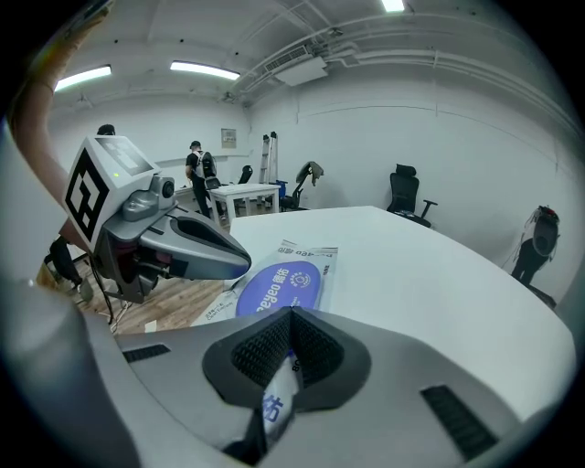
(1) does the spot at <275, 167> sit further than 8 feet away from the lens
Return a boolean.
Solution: true
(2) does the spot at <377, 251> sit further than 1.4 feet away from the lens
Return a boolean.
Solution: false
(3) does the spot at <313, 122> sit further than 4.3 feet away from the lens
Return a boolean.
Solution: true
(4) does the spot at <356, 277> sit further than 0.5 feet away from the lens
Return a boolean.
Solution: true
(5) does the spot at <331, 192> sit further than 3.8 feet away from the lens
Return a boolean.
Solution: true
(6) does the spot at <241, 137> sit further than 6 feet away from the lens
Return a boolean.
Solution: true
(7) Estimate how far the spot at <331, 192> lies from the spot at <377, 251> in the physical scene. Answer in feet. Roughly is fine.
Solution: 8
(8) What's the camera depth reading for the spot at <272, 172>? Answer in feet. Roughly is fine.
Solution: 11
